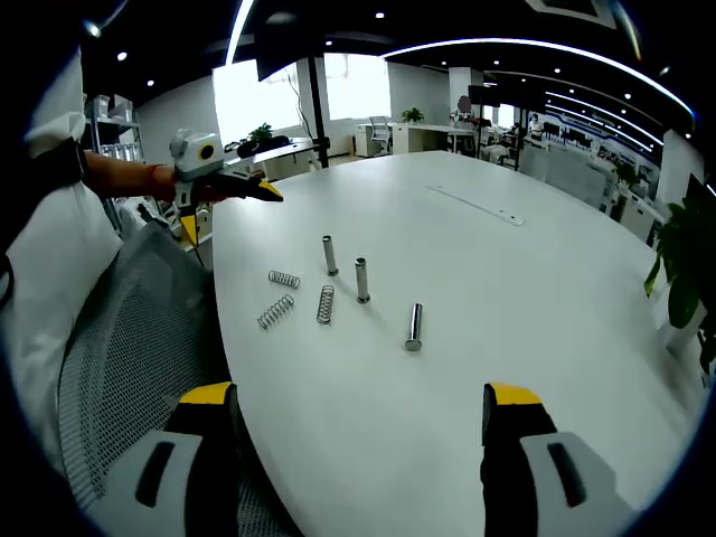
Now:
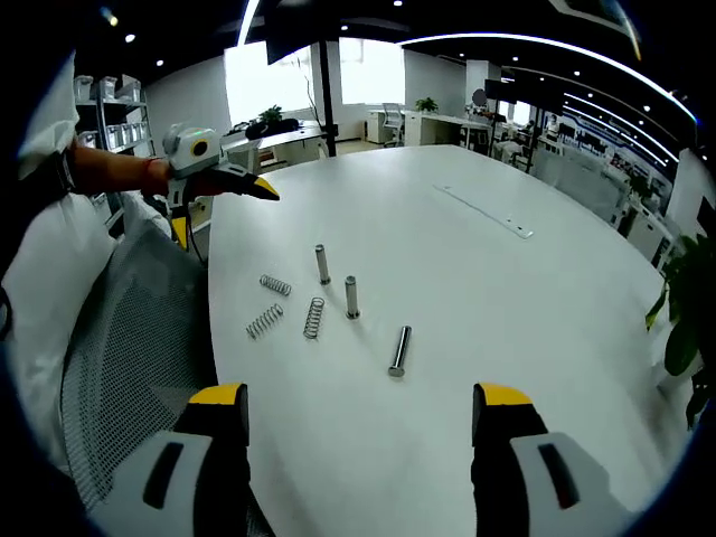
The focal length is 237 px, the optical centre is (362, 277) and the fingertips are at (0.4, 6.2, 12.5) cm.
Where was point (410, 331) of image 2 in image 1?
[421, 308]
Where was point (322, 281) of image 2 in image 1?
[330, 272]
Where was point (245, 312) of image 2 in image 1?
[255, 305]
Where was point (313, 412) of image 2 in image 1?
[331, 393]
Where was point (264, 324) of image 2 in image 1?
[275, 315]
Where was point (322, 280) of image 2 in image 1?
[330, 271]
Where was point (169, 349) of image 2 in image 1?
[175, 346]
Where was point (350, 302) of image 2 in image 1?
[361, 286]
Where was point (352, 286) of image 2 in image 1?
[362, 269]
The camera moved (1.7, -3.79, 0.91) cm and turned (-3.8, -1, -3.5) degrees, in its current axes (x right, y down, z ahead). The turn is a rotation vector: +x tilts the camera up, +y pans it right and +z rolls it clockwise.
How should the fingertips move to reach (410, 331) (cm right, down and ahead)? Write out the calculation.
Same point in image 1: (421, 308)
Lens distortion: small
Without the rotation = (421, 308) rotated by (3.8, 1, 3.5) degrees = (423, 296)
Parallax in y = 296 - 331 = -35 px
Pixels from centre = 296 - 277 = 19 px
Depth = (focal length * move down - pixels from centre * move ahead) / parallax = (237 * (-3.79) - 19 * 0.91) / (-35) = (-898.23 - 17.29) / (-35) = -915.52 / (-35) = 26.2 cm
Right of the camera ≈ 5.5 cm
Down from the camera ≈ 6.1 cm
From the fingertips = (right, down, depth) - fingertips = (5.5, 6.1, 26.2) - (0.4, 6.2, 12.5) = (5.1, -0.1, 13.7) cm
Between the fingers? no
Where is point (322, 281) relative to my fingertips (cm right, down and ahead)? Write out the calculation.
Same point in image 1: (330, 272)
Lens distortion: small
Without the rotation = (330, 272) rotated by (3.8, 1, 3.5) degrees = (335, 254)
Parallax in y = 254 - 281 = -27 px
Pixels from centre = 254 - 277 = -23 px
Depth = (focal length * move down - pixels from centre * move ahead) / parallax = (237 * (-3.79) - (-23) * 0.91) / (-27) = (-898.23 - (-20.93)) / (-27) = -877.3 / (-27) = 32.5 cm
Right of the camera = (x - centre x) * depth / focal length = (322 - 362) * 32.5 / 237 = -5.5 cm
Down from the camera = (y - centre y) * depth / focal length = (281 - 277) * 32.5 / 237 = 0.5 cm
From the fingertips = (right, down, depth) - fingertips = (-5.5, 0.5, 32.5) - (0.4, 6.2, 12.5) = (-5.9, -5.7, 20.0) cm
Between the fingers? no
